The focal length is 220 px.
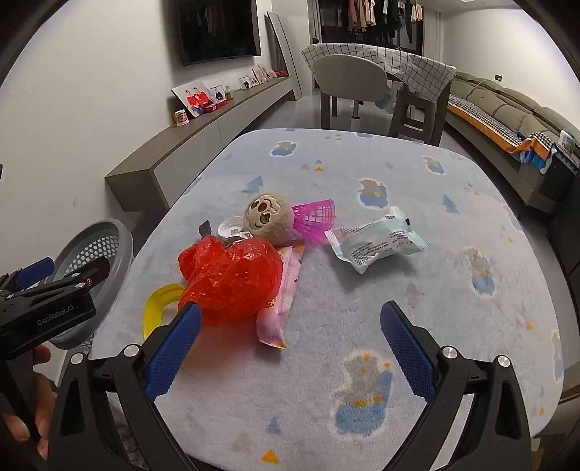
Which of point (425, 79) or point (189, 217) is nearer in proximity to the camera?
point (189, 217)

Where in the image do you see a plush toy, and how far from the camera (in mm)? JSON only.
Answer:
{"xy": [266, 214], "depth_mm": 255}

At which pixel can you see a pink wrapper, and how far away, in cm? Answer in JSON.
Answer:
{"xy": [279, 308], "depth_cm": 20.0}

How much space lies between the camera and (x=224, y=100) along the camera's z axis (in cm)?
115.1

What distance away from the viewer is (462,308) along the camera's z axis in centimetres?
19.9

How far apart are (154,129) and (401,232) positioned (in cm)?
124.0

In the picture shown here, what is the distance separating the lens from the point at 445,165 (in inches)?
16.44

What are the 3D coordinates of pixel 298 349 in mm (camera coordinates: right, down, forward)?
(7, 96, 194)

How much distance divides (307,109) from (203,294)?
2.736 metres

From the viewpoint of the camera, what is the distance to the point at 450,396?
0.042m

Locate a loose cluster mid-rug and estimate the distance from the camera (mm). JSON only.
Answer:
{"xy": [248, 278], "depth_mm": 154}

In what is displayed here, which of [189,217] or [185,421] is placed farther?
[189,217]

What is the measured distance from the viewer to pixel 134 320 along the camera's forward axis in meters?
0.214

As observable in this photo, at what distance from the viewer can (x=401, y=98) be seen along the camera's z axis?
112.7 centimetres

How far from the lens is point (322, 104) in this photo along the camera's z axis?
1119mm

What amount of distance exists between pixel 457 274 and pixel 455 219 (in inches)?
4.69

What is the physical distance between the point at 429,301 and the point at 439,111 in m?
1.336

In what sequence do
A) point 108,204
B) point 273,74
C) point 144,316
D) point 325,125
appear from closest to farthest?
point 144,316 < point 108,204 < point 325,125 < point 273,74

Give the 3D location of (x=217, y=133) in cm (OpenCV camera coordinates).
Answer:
(-38.7, -59.9, 101.9)

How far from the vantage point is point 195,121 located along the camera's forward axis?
0.969 m
